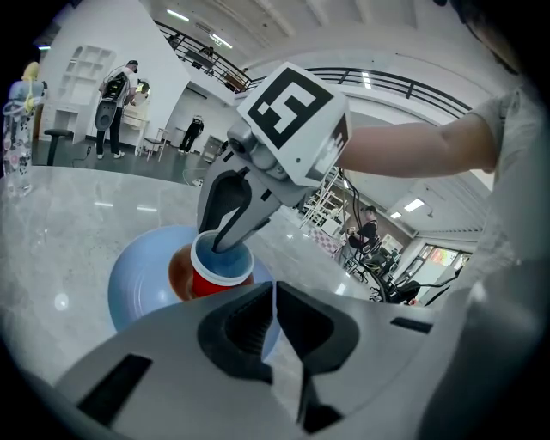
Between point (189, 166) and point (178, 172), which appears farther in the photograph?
point (189, 166)

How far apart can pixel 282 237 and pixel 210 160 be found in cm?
484.1

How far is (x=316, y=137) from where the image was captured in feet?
0.21

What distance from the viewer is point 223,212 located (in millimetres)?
165

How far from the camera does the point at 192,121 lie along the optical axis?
10.663 feet

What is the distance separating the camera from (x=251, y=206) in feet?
0.42

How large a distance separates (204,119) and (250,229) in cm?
528.9

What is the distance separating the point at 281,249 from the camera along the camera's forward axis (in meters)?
0.42

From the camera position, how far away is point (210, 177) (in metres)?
0.14

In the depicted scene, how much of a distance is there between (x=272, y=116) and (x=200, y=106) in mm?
5309

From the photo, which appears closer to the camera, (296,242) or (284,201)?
(284,201)

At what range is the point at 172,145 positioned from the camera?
3.34 m

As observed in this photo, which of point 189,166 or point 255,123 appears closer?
point 255,123

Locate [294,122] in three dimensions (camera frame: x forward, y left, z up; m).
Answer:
(0.068, -0.012, 0.059)

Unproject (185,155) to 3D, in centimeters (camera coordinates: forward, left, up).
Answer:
(338.9, 282.2, 202.6)

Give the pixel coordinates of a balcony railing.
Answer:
[403, 85]

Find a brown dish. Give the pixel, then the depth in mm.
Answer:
(179, 275), 136 mm

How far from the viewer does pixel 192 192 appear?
0.40m

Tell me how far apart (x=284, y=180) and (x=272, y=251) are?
305 mm
